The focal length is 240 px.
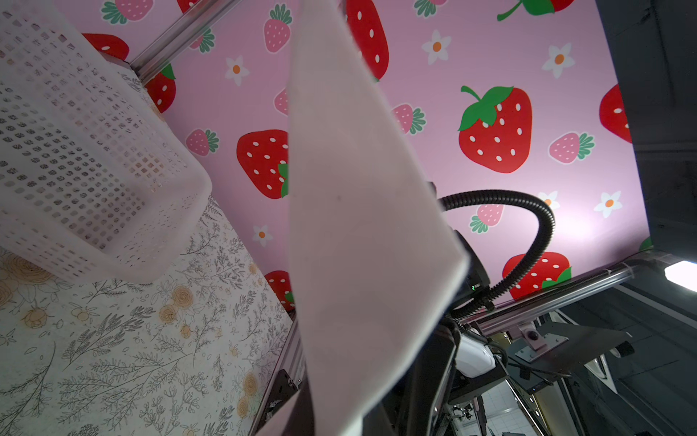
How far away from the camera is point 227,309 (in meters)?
0.502

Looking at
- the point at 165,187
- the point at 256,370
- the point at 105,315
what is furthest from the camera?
the point at 256,370

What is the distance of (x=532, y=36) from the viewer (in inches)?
20.55

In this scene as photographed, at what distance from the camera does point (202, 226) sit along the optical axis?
0.541m

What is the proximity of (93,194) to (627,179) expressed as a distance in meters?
1.068

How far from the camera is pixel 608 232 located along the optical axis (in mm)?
611

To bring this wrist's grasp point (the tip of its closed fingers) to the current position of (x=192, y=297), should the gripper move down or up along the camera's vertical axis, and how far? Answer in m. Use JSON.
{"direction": "down", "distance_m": 0.063}

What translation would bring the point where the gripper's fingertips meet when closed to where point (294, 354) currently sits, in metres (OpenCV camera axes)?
(-0.112, 0.251, 0.536)

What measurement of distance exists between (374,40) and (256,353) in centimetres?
69.8

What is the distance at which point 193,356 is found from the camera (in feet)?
1.287

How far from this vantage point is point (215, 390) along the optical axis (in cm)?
40.1

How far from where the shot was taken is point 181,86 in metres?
0.622

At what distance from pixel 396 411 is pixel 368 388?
4.29 inches

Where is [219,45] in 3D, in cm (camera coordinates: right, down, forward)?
(-28.8, -41.5, 59.1)

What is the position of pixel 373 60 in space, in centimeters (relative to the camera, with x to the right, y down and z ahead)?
(8.1, -36.5, 56.7)

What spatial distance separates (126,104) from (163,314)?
1.045 feet

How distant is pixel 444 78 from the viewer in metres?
0.560

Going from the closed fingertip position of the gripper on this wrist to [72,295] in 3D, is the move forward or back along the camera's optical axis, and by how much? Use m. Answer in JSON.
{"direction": "forward", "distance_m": 0.197}

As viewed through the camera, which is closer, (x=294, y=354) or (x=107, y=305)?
(x=107, y=305)

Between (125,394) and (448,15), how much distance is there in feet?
2.718

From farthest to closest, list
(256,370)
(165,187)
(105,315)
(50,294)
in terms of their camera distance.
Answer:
(256,370), (165,187), (105,315), (50,294)

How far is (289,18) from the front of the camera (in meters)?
0.564

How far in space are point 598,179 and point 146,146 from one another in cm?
96.5

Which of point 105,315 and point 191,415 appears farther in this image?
point 191,415

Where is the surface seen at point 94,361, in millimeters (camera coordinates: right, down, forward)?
(-283, 143, 282)

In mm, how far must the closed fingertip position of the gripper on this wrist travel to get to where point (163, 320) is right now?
396

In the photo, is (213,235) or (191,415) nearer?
(191,415)
